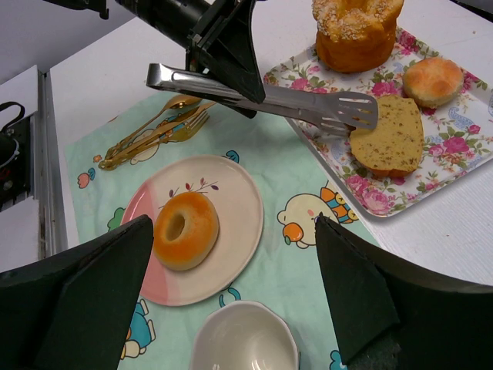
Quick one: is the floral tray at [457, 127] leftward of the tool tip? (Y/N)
N

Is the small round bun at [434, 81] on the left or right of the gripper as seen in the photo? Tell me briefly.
Right, no doubt.

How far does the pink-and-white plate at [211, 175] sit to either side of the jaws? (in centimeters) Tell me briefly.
Just about 4.5 cm left.

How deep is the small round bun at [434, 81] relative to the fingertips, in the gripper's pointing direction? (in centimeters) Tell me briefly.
Something like 24.6 cm.

